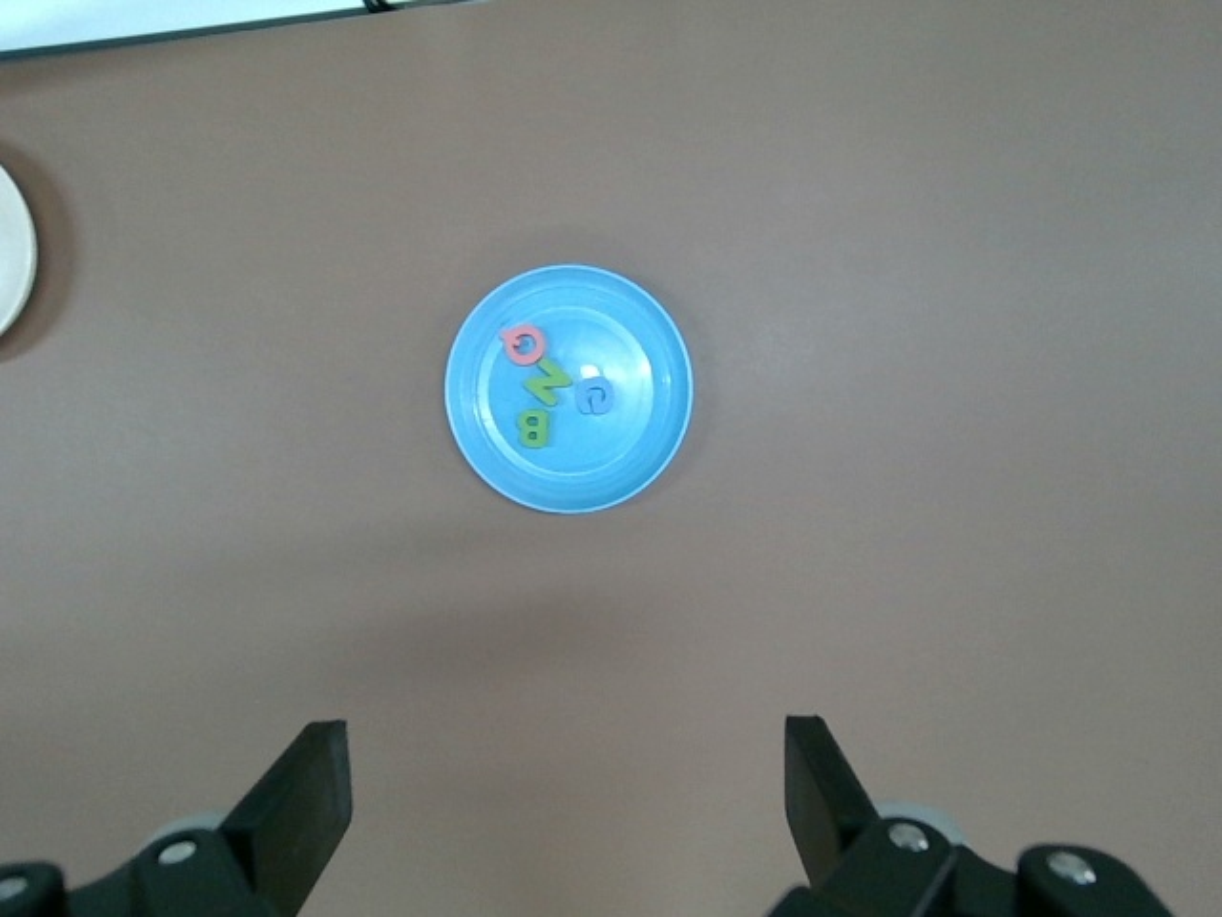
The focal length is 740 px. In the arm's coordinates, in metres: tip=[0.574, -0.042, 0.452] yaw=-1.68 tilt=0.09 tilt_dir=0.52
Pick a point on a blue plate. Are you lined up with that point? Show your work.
Blue plate: at (621, 459)
Where the gripper would land: (625, 507)
Offset right in the picture ≈ -0.003 m
Offset up in the picture ≈ 0.041 m
Picture right, in the arm's axes = (cos(yaw), sin(yaw)) = (cos(-1.68), sin(-1.68)) = (-0.109, -0.994)
Picture up, in the arm's axes = (-sin(yaw), cos(yaw)) = (0.994, -0.109)
Move = offset right · picture right + offset up · picture up = -0.003 · (-0.109, -0.994) + 0.041 · (0.994, -0.109) = (0.041, -0.001) m
Target = tip + move = (0.574, -0.042) + (0.041, -0.001) = (0.615, -0.043) m
Length of the move = √(0.041² + (-0.001)²) = 0.041 m
Lined up (within 0.02 m)? 0.041 ≥ 0.02, so no
